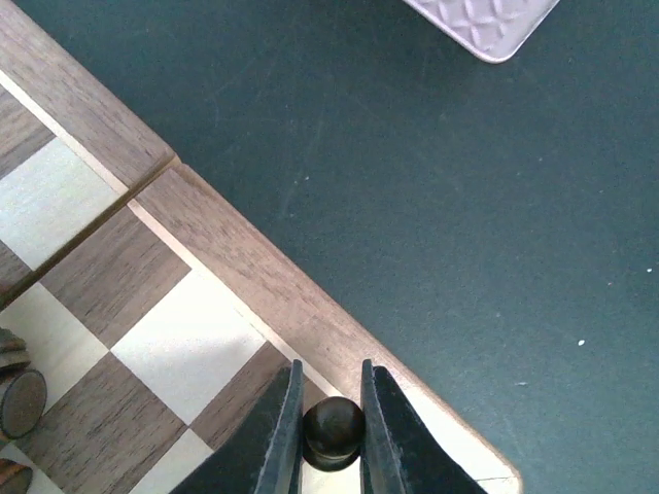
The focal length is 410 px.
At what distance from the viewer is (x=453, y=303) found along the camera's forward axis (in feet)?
0.49

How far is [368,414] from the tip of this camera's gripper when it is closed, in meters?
0.03

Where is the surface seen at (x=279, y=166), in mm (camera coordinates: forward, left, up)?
(153, 20, 32)

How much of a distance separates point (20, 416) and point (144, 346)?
30 millimetres

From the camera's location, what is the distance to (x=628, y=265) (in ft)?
0.54

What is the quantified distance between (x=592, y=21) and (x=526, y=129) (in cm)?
7.4

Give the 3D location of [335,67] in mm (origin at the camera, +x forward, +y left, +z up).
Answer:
(167, -2, 76)

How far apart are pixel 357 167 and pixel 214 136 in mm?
56

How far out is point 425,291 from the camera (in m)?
0.15

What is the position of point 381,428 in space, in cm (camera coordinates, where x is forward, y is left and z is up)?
(6.3, -0.8, -2.8)

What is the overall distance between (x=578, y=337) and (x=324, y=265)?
0.10 metres

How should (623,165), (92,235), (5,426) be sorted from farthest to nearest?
1. (623,165)
2. (92,235)
3. (5,426)

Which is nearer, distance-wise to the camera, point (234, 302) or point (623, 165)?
point (234, 302)

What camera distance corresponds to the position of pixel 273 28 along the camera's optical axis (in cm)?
16.7

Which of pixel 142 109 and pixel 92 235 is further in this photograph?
pixel 142 109

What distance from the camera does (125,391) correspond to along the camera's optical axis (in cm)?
10.7

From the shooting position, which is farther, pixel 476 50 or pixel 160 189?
pixel 476 50

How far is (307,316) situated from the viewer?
0.386ft

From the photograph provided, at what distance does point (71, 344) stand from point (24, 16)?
10.6 cm

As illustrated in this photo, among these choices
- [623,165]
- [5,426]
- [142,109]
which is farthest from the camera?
[623,165]

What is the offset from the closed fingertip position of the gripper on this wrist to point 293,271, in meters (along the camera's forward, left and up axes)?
(0.025, 0.012, 0.027)

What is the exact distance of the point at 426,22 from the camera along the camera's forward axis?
0.583 feet

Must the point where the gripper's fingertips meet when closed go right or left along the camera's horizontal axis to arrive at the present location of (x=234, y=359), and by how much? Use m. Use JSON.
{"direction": "left", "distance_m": 0.028}

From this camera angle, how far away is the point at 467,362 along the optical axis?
0.477 ft

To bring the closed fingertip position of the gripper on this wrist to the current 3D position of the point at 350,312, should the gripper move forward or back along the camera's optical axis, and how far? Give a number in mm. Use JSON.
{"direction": "forward", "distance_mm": 49}

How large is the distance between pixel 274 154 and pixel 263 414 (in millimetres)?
109

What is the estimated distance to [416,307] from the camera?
14.8 centimetres
